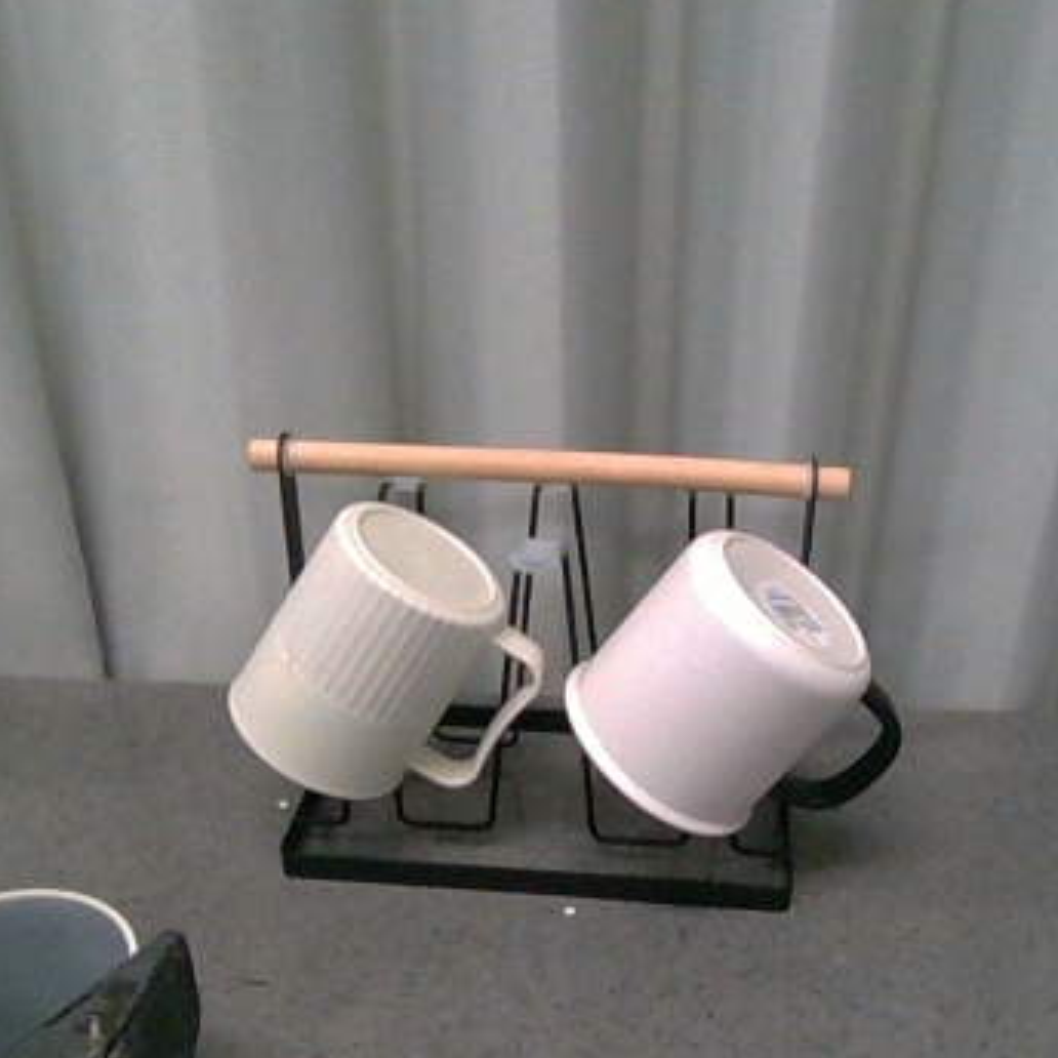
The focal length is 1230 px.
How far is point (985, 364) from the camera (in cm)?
61.8
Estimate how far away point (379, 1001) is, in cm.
48.7
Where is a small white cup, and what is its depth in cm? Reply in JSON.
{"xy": [730, 672], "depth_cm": 44.5}
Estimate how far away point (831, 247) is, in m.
0.581
